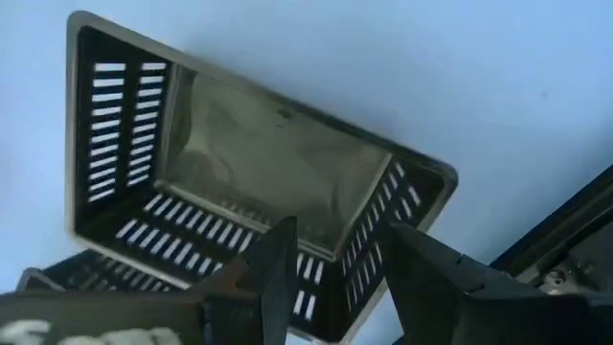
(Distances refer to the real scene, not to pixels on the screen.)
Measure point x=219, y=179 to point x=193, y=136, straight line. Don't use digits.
four centimetres
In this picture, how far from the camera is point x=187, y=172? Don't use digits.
twenty-five centimetres
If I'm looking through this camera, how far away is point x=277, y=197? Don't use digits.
twenty-four centimetres
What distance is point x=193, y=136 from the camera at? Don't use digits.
twenty-three centimetres
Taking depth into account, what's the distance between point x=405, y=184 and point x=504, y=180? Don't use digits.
eight centimetres
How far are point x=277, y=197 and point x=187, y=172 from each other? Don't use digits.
eight centimetres
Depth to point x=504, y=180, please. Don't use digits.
twenty-one centimetres
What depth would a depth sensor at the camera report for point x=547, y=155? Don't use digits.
twenty centimetres
